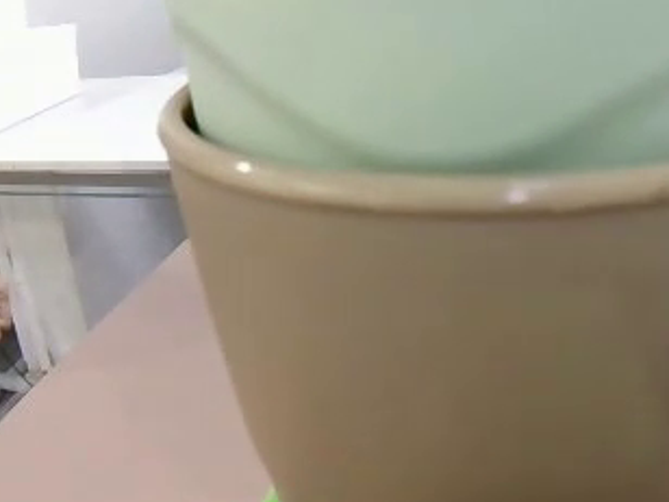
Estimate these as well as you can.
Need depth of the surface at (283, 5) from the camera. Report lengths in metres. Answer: I'd estimate 0.062 m.
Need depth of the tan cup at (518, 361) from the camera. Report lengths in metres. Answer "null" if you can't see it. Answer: 0.063 m or so.
